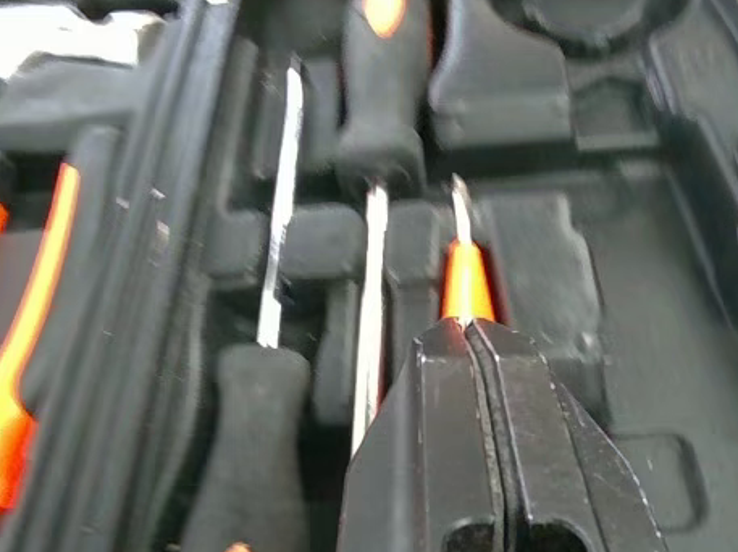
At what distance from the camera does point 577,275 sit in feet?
0.418

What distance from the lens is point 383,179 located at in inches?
6.15

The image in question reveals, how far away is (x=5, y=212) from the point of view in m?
0.178

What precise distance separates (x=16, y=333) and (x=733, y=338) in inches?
6.04

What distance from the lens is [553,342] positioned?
120 millimetres

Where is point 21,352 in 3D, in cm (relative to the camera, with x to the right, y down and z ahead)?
(-7.2, 1.6, 13.6)

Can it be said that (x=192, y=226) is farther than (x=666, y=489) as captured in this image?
Yes

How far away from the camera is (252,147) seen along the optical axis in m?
0.174

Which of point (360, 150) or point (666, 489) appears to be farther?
point (360, 150)

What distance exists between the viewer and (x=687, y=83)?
152mm

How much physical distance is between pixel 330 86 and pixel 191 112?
40 mm

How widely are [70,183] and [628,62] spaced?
14.7 cm

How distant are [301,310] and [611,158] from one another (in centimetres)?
8.7

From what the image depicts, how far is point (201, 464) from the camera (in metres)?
0.121

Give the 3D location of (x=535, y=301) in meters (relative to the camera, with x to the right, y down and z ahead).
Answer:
(0.033, 0.005, 0.126)

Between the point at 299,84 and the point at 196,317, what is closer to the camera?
the point at 196,317

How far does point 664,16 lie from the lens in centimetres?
17.4

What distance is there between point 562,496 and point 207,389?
0.282ft

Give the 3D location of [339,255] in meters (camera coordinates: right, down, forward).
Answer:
(-0.006, -0.004, 0.142)

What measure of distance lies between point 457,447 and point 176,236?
9.6 cm

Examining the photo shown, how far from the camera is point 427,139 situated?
0.540ft

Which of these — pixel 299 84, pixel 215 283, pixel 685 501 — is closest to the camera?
pixel 685 501

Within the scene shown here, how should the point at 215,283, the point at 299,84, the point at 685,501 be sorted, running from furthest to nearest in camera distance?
1. the point at 299,84
2. the point at 215,283
3. the point at 685,501
